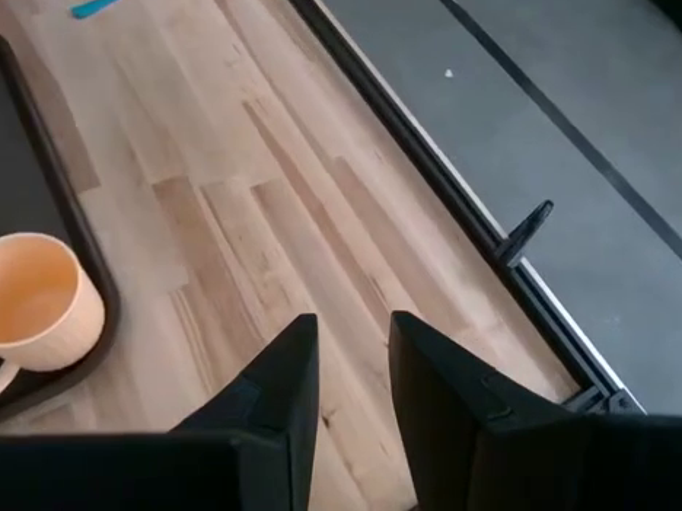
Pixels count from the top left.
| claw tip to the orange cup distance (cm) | 36.0 |
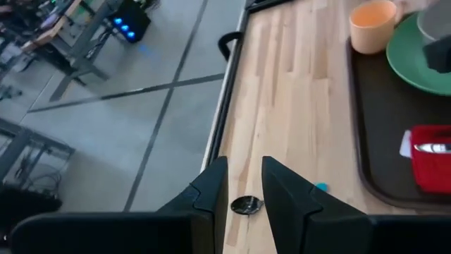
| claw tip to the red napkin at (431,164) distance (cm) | 43.1 |
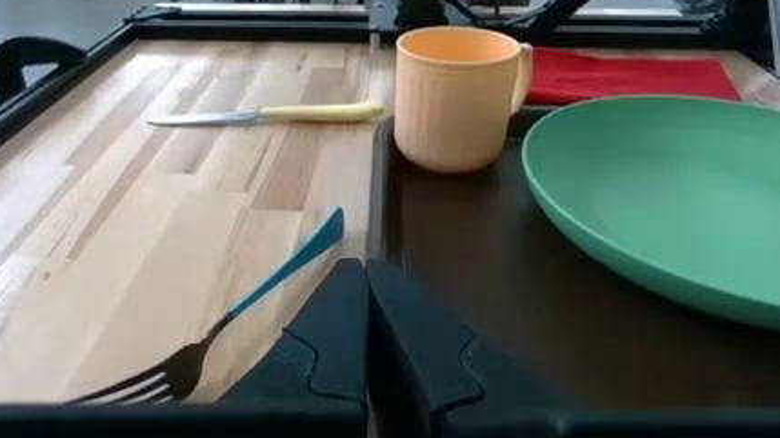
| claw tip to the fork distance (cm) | 19.5 |
